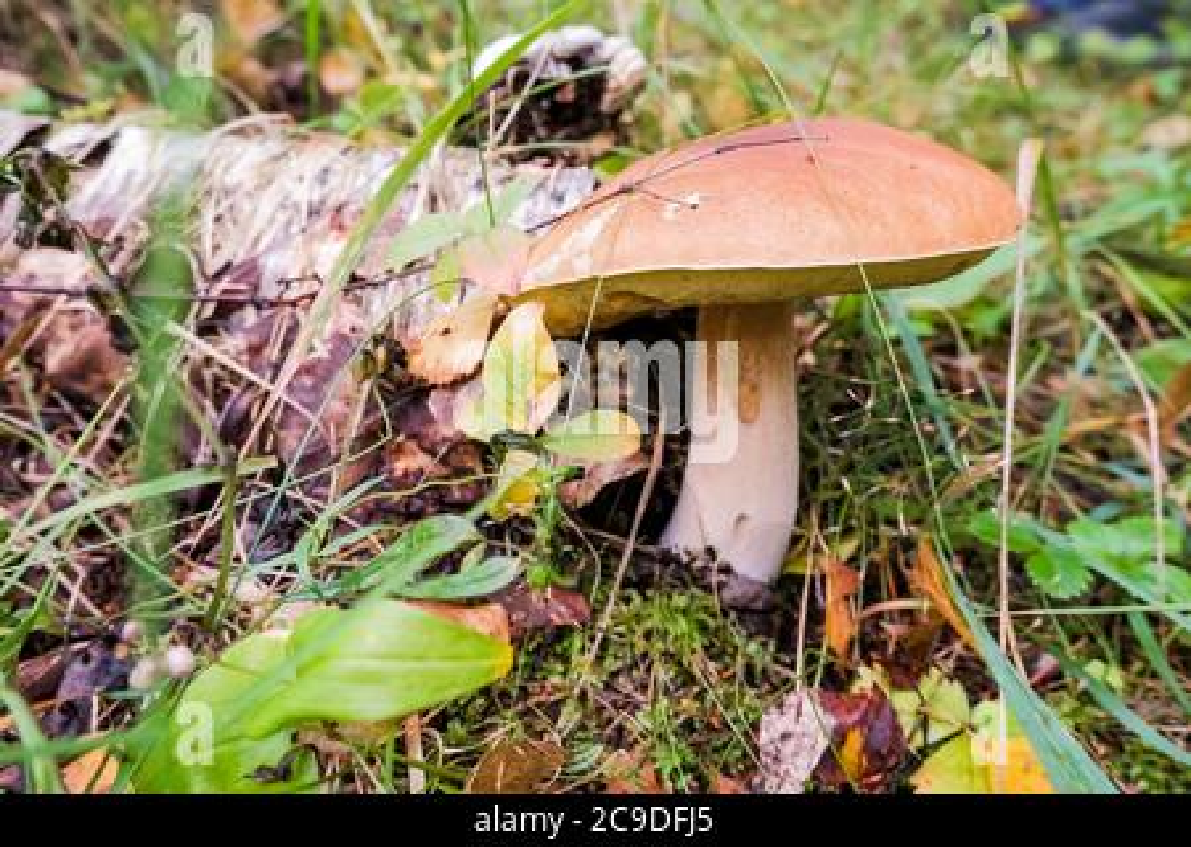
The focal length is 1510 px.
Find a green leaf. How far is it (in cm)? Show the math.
Pixel: (305, 694)
Endpoints: (136, 766), (501, 641)
Size in pixels = √((501 − 136)² + (766 − 641)²) = 386 px
True size ≈ 8.3 cm
Distance from the camera = focal length × true size / size in pixels = 1510 × 8.3 / 386 = 32.5 cm
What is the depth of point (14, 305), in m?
0.48
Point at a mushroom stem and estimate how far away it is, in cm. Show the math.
Pixel: (742, 443)
Endpoints: (734, 570), (752, 305)
Size in pixels = √((752 − 734)² + (570 − 305)²) = 266 px
True size ≈ 7.5 cm
Distance from the camera = focal length × true size / size in pixels = 1510 × 7.5 / 266 = 42.6 cm
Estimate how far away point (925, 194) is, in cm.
36.7
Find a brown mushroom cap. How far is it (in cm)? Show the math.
Pixel: (771, 221)
Endpoints: (533, 258), (1009, 189)
Size in pixels = √((1009 − 533)² + (258 − 189)²) = 481 px
True size ≈ 11.6 cm
Distance from the camera = focal length × true size / size in pixels = 1510 × 11.6 / 481 = 36.4 cm
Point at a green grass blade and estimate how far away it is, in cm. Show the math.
Pixel: (1033, 713)
Endpoints: (940, 559), (1091, 792)
Size in pixels = √((1091 − 940)² + (792 − 559)²) = 278 px
True size ≈ 6.9 cm
Distance from the camera = focal length × true size / size in pixels = 1510 × 6.9 / 278 = 37.5 cm
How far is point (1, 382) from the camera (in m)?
0.47
